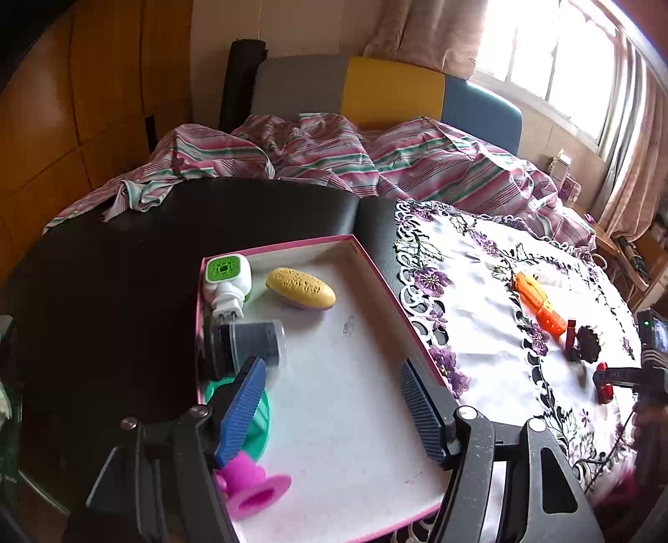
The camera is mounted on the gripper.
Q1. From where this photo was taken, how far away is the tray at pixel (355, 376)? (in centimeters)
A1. 22.3 cm

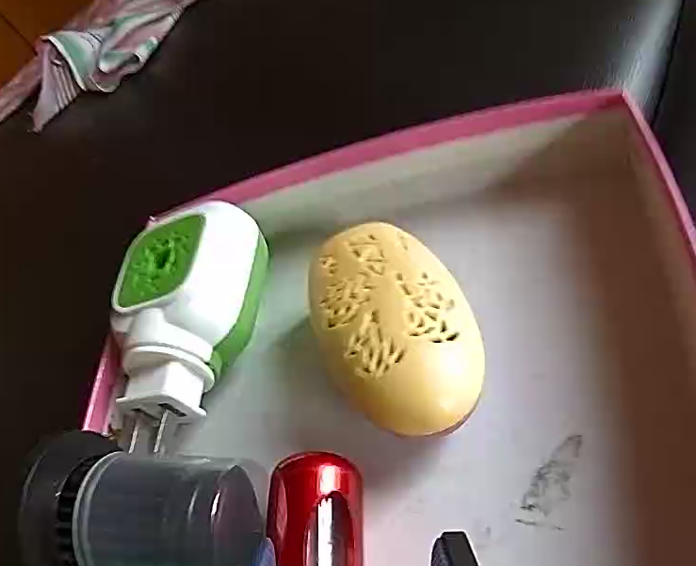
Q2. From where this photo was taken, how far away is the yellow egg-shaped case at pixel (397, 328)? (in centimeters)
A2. 15.1 cm

